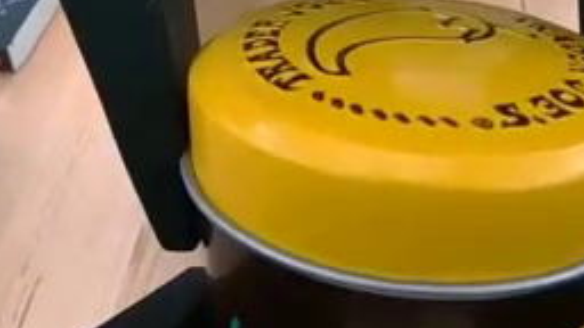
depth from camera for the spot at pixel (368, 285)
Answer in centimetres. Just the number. 6.3
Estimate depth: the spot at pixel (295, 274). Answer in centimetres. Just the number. 6.6
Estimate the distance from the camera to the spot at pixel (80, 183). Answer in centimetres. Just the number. 34.1
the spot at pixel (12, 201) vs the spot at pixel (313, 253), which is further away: spot at pixel (12, 201)
